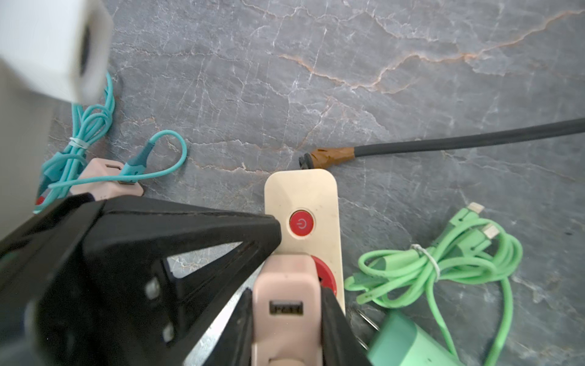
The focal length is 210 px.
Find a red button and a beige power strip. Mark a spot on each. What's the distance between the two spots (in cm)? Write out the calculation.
Red button: pixel (301, 223), depth: about 12.5 cm
Beige power strip: pixel (299, 192), depth: about 12.7 cm
Difference across the image: about 1.7 cm
Depth difference = 12.7 - 12.5 = 0.2 cm
Total distance = sqrt(difference across the image^2 + depth difference^2) = sqrt(1.7^2 + 0.2^2) = 1.7 cm
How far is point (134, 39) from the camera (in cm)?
20.6
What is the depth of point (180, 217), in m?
0.09
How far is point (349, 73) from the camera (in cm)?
16.0
